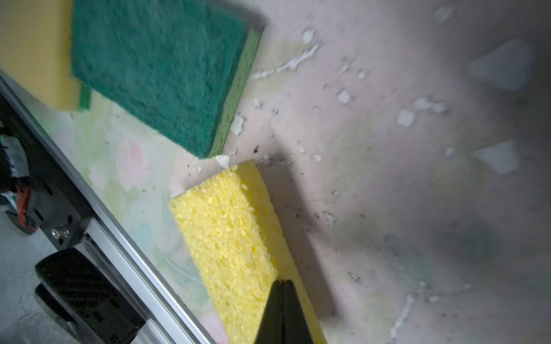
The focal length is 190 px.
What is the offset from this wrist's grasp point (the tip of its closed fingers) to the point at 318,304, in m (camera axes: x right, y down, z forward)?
(0.026, 0.027, 0.035)

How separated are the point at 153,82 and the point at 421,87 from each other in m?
0.141

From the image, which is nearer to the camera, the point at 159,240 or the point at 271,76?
the point at 271,76

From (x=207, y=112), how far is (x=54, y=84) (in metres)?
0.125

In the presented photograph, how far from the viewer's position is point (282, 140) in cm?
11.4

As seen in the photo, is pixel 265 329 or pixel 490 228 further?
pixel 490 228

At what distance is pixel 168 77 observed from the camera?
0.108 m

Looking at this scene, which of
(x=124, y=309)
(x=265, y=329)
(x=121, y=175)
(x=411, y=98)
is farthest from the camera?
(x=124, y=309)

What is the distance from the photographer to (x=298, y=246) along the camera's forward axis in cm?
12.4

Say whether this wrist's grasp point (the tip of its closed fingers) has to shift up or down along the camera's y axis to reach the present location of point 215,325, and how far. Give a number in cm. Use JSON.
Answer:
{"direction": "down", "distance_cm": 6.6}

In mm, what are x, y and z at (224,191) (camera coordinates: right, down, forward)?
(-29, 6, 99)

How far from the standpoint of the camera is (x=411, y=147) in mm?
95

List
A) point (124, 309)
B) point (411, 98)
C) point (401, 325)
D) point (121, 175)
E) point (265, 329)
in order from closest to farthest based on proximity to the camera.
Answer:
point (265, 329)
point (411, 98)
point (401, 325)
point (121, 175)
point (124, 309)

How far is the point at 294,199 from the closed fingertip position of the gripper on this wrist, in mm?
47

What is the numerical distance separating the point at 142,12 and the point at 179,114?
0.053m

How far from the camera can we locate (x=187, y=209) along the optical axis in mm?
109

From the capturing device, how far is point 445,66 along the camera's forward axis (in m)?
0.085

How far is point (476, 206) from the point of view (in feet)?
0.302

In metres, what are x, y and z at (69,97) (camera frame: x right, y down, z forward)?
(-0.156, -0.057, 0.143)

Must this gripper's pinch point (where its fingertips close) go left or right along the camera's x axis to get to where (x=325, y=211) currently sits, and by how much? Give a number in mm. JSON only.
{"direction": "right", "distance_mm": 28}

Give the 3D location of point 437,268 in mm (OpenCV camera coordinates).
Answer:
(83, 44, 103)

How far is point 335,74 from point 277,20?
41 millimetres

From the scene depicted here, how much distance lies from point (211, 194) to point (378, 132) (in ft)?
0.300

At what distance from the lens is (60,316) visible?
17.5cm

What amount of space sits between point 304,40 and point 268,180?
0.242 ft

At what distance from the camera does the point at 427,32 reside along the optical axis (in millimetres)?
84

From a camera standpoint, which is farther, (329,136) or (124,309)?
(124,309)
